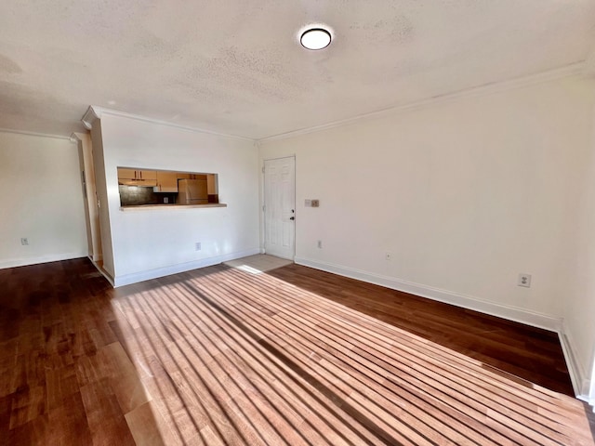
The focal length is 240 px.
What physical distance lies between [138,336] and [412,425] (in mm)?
2295

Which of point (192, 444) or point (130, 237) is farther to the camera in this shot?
point (130, 237)

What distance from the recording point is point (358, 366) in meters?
1.88

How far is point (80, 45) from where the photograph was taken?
70.6 inches

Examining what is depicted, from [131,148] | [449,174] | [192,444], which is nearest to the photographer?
[192,444]

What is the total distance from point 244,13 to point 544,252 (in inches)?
127

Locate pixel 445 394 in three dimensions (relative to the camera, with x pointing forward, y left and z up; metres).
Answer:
(1.62, -0.98, -1.13)

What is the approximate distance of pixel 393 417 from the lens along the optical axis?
1.45 meters

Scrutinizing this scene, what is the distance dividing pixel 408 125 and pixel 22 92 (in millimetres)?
4319

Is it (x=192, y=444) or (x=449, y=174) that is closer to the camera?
(x=192, y=444)

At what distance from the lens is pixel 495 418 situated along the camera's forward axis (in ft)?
4.74

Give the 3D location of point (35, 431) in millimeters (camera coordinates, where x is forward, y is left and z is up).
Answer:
(1362, 1456, -1161)

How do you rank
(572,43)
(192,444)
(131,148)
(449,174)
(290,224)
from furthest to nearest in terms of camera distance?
(290,224), (131,148), (449,174), (572,43), (192,444)

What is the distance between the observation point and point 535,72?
87.7 inches

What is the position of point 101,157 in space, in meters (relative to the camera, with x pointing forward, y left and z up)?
(3.31, 2.65, 0.89)

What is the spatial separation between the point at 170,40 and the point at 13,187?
477cm

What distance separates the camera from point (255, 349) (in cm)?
208

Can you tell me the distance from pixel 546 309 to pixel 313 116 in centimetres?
342

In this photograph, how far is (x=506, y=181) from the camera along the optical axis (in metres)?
2.48

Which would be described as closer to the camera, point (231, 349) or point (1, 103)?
point (231, 349)

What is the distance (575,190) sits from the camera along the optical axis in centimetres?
219

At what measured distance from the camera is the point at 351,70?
217 centimetres

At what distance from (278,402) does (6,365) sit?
2157 mm
